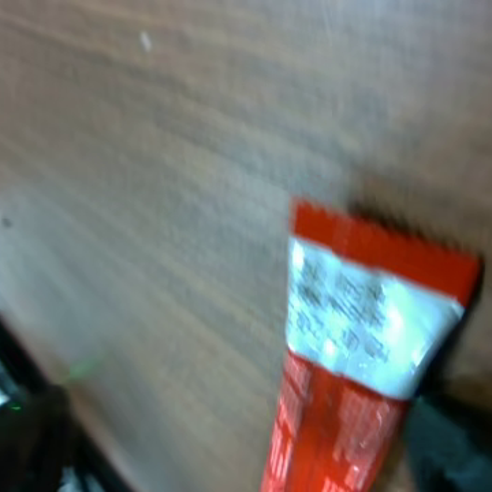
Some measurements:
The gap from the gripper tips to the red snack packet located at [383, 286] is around 4.1 cm.
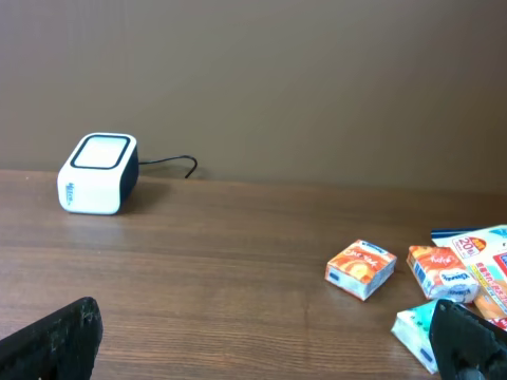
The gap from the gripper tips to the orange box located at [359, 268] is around 30.3 cm.
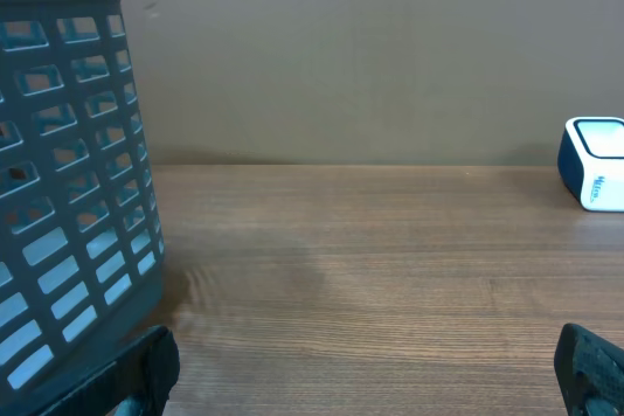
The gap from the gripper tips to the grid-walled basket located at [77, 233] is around 24.6 cm.
